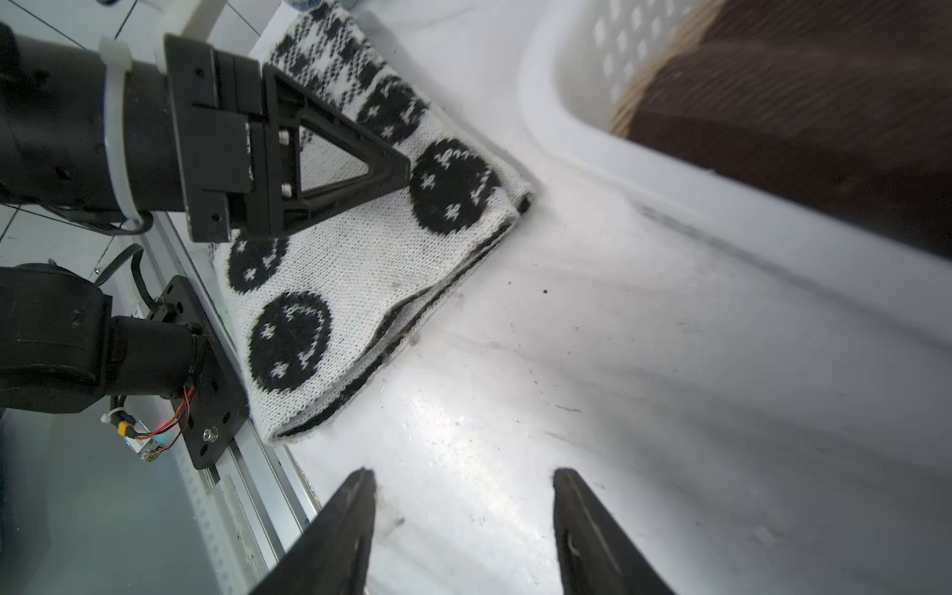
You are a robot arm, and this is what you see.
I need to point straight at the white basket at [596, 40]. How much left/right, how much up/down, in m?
0.052 meters to the right; 0.115 meters up

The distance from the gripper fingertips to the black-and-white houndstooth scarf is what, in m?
0.178 meters

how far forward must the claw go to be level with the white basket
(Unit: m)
0.104 meters

